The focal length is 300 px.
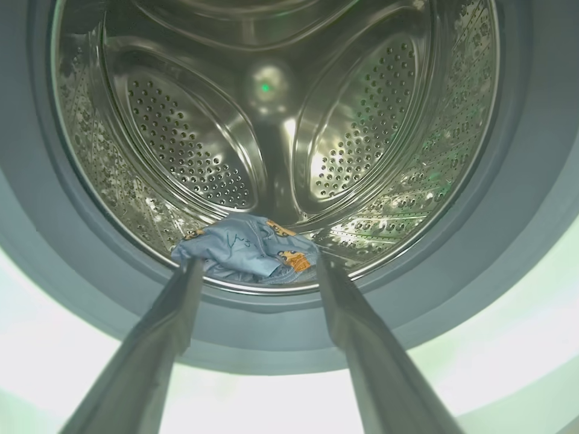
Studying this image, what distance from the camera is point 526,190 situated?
0.17 meters

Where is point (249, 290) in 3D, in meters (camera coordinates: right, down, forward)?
(-0.037, 0.070, 0.278)

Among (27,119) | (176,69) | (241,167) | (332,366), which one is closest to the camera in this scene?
(27,119)

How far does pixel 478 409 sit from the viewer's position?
23.4 centimetres

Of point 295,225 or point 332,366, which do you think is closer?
point 332,366

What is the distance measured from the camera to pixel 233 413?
0.24 meters

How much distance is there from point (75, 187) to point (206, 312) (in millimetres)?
133

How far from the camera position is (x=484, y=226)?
0.639 ft

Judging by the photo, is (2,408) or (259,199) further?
(259,199)

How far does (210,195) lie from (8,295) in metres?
0.36

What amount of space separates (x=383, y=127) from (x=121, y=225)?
42.2 cm

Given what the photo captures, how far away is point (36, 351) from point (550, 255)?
0.35 metres

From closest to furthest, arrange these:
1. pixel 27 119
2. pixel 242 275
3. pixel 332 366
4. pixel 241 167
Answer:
pixel 27 119, pixel 332 366, pixel 242 275, pixel 241 167

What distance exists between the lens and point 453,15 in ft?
1.28

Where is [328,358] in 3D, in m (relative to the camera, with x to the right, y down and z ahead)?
(0.030, 0.107, 0.220)

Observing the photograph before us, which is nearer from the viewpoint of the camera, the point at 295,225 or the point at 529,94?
the point at 529,94

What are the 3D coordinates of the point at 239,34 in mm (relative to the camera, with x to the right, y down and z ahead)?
(-67, -249, 407)

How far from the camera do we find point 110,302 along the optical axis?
0.18 metres

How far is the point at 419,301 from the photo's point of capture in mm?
211

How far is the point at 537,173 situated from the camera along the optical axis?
0.553ft

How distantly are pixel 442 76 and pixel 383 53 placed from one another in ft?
0.29

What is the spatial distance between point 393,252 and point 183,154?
0.36 meters

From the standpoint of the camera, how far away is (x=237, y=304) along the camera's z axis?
248 millimetres
